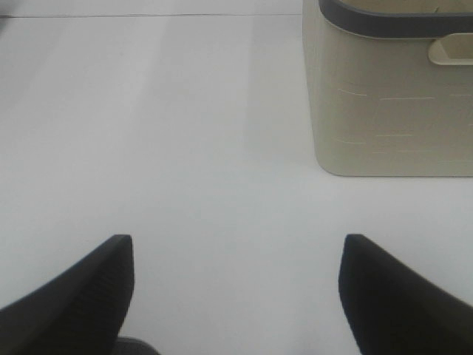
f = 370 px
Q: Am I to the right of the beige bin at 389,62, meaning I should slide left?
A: no
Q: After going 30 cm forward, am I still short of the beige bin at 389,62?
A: no
